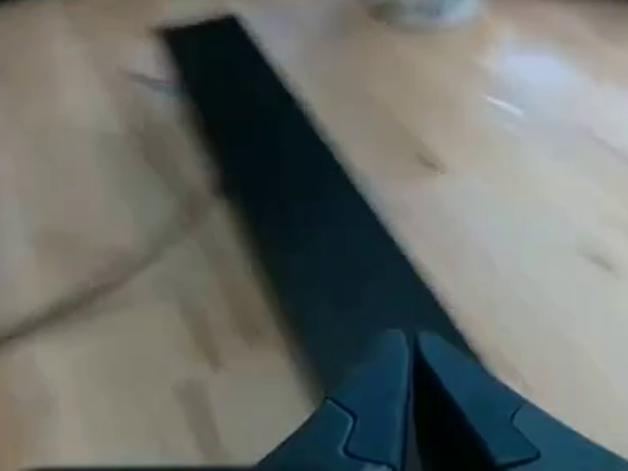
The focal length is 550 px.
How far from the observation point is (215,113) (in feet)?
1.113

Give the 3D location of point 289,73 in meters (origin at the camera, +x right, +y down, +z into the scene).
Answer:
(-0.015, -0.107, 0.372)

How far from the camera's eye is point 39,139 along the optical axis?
1.119ft

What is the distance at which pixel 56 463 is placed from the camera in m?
0.204

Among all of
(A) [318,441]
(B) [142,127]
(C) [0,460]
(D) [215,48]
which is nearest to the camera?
(A) [318,441]

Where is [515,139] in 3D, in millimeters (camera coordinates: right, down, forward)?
(118, -56, 313)

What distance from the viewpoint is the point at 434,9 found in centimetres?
39.6

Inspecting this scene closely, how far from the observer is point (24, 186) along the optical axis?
31.4 centimetres

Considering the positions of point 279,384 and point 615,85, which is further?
point 615,85

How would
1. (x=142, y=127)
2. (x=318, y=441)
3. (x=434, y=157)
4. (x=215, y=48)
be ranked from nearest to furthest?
(x=318, y=441) < (x=434, y=157) < (x=142, y=127) < (x=215, y=48)

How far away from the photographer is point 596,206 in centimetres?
27.3

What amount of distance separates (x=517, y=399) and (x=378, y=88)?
0.307 meters

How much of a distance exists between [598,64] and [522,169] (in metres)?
0.127

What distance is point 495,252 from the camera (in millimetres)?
257

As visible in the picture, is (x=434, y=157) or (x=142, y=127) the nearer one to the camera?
(x=434, y=157)

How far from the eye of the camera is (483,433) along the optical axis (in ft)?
0.206

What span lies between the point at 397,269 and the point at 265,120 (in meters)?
0.133

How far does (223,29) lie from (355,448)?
393mm

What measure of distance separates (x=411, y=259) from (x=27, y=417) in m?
0.173

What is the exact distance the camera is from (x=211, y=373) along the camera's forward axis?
22.5cm

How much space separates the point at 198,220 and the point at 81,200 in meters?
0.068

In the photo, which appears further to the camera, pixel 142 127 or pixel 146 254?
pixel 142 127

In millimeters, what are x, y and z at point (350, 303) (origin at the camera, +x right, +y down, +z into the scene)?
(17, 30, 243)
